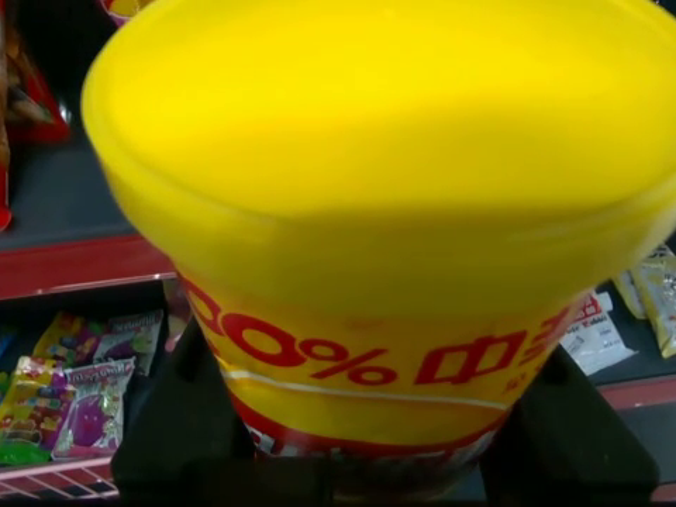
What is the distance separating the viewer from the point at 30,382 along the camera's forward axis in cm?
70.8

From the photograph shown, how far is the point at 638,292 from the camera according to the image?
0.778m

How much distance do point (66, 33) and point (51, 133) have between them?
122 millimetres

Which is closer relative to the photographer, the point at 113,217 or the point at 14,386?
the point at 113,217

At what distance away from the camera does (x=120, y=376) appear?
68.5 centimetres

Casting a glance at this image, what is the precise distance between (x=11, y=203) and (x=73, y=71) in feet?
0.670

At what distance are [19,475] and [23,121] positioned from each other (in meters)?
0.497

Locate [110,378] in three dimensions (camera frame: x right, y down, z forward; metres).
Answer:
(-0.349, 0.192, 0.683)

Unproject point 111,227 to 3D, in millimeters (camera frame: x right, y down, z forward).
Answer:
(-179, -20, 354)

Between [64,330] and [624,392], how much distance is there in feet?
3.004

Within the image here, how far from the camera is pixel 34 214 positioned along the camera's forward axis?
0.376 meters

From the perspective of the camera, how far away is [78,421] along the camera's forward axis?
653 mm

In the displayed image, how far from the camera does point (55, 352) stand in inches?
29.30

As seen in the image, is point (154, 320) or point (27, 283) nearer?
point (27, 283)

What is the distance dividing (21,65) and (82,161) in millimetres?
130

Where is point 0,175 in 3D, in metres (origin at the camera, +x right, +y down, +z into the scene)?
(-0.296, -0.069, 0.389)

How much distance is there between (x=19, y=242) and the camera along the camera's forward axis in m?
0.353

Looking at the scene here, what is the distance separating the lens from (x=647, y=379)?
2.268 feet

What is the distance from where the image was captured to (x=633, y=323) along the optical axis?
2.476 feet

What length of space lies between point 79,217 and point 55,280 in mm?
54

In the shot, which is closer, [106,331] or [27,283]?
[27,283]
